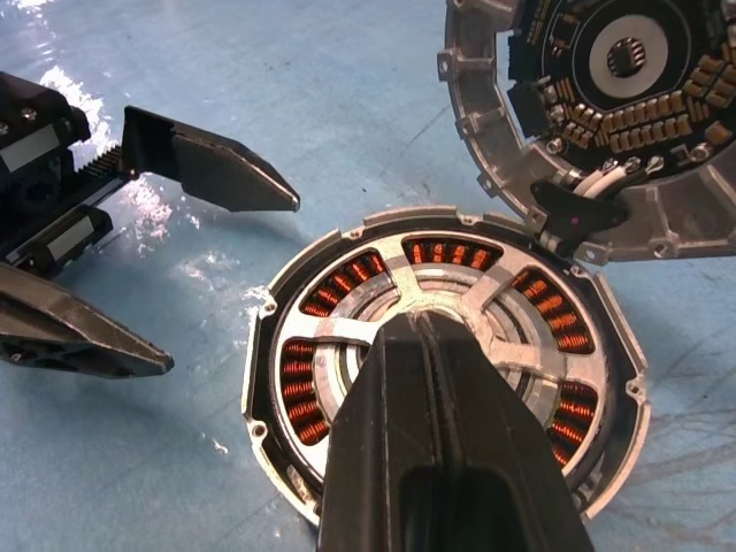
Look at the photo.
Need to know if the spot at (623, 534) is further from the camera than the spot at (695, 89). Write 1 for yes and 0 for no.
Answer: 1
Depth comparison between the spot at (205, 398) and the spot at (565, 464): which is farther?
Answer: The spot at (205, 398)
Is the camera more than 10 centimeters away from the spot at (208, 221)? Write 1 for yes and 0 for no.
Answer: 1
How far are the spot at (623, 534) and the spot at (695, 89) from each other?
Answer: 9.9 centimeters
Please tell me the depth of the spot at (652, 447) as seen from the camera.
Answer: 11.8 centimeters
How far does the camera sit from the spot at (580, 297)?
Answer: 11.2 centimeters
How far is the spot at (565, 464) to the spot at (208, 221)?
Answer: 15.8 centimeters
